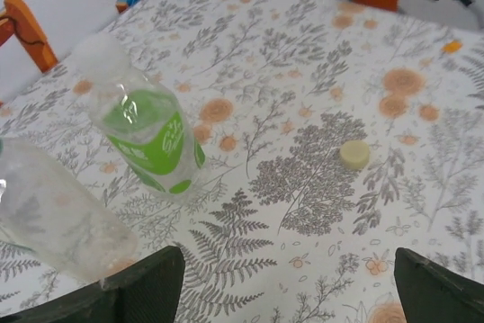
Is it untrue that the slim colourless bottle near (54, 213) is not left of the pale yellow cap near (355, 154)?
yes
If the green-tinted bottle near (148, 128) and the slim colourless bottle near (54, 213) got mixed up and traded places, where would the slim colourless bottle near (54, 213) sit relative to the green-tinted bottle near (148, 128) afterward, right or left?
right
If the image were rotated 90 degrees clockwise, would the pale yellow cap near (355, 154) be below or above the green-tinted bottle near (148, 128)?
below
